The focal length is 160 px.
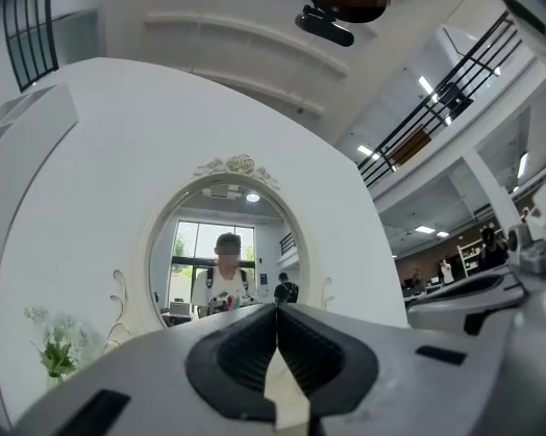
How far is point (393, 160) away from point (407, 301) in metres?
4.625

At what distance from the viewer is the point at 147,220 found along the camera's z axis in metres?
0.366

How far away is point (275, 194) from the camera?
1.861 feet

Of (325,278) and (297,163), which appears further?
(297,163)

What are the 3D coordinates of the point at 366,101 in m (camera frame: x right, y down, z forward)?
(2.303, -2.943, 3.086)

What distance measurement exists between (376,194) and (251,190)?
2.860 m

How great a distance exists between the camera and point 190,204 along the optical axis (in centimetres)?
48.6

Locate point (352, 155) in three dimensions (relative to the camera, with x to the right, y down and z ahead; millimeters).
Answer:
(2599, -2072, 4661)

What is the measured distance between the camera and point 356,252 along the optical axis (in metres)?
0.629

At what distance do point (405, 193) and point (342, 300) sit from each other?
2635 mm

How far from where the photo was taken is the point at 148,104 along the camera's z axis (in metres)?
0.572

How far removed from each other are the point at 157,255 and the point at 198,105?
777 millimetres

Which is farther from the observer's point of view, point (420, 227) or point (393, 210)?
point (420, 227)

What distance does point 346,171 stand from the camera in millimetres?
990

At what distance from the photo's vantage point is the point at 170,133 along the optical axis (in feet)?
1.746

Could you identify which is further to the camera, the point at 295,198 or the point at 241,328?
the point at 295,198

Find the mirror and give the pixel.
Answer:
(225, 259)

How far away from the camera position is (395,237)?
3923 mm
